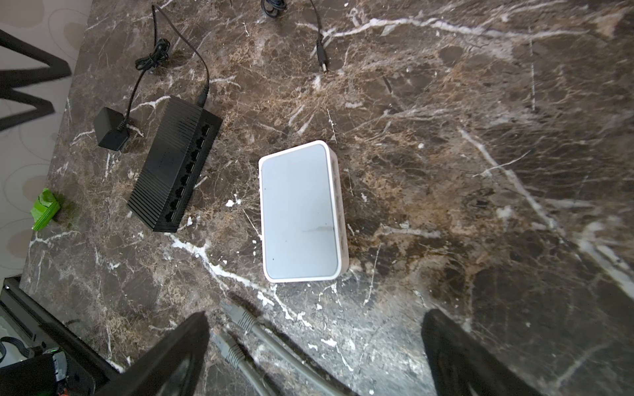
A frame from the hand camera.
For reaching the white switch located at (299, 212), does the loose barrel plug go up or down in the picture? down
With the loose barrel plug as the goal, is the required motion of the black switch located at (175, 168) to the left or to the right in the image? right
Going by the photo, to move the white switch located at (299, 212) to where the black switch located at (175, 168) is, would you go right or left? left
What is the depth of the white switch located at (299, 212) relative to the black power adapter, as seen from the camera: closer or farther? closer
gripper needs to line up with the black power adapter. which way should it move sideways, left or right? left
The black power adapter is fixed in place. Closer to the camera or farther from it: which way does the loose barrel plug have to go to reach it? farther
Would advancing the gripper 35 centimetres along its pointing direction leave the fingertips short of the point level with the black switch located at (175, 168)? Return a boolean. False
